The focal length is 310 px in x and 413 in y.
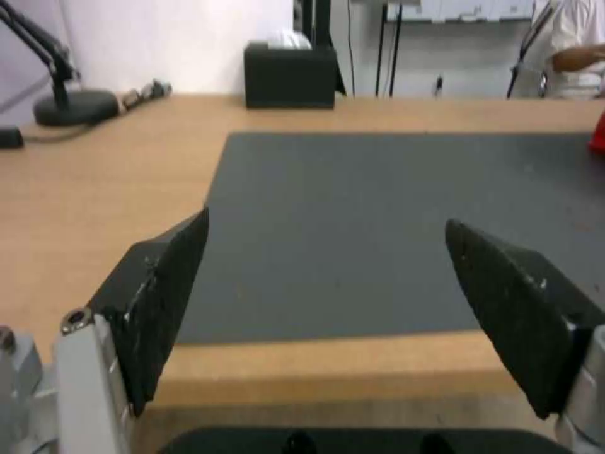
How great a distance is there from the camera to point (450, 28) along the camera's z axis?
2792 millimetres

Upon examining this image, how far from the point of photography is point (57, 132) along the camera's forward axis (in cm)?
55.9

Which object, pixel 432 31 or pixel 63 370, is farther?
pixel 432 31

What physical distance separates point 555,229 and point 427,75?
2.982 m

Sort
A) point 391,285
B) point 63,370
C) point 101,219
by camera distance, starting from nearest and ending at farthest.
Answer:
point 63,370 → point 391,285 → point 101,219

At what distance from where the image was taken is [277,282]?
28.1 centimetres

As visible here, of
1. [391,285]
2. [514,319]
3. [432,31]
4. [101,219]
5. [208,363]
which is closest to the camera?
[514,319]

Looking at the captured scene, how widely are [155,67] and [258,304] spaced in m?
0.695

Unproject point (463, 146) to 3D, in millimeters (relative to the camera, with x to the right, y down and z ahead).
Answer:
(292, -108, 542)

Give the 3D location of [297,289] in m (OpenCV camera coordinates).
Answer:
(-0.002, 0.042, 0.276)

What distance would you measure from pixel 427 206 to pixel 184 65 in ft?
2.145

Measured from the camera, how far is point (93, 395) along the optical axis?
0.061m

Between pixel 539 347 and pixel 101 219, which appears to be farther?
pixel 101 219

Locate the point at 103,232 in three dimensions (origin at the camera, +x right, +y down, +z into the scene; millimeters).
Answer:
(-219, 5, 337)

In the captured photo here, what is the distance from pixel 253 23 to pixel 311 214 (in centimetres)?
53.0

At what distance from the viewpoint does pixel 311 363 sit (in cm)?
22.5

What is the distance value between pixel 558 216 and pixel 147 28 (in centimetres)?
85.0

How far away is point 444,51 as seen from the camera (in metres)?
2.871

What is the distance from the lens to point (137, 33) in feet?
2.403

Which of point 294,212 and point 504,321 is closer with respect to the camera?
point 504,321

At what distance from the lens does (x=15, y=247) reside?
31.1cm

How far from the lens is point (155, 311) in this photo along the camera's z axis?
88mm

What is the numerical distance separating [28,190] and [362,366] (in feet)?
1.494
